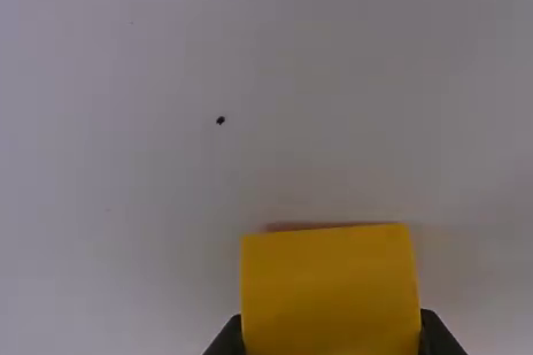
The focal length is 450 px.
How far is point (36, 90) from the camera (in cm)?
7.2
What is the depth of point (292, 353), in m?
0.079
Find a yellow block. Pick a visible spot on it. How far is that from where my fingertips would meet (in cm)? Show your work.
Where the fingertips would meet: at (335, 338), depth ~ 9.5 cm
Yellow block: at (329, 294), depth ~ 8.0 cm
Forward = object depth - fingertip depth = 8.0 - 9.5 = -1.5 cm
Right of the fingertips ~ -0.1 cm
Down from the fingertips ~ -1.3 cm
Total distance = sqrt(forward**2 + right**2 + down**2) = sqrt((-1.5)**2 + (-0.1)**2 + (-1.3)**2) = 2.0 cm
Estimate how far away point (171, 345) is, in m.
0.111
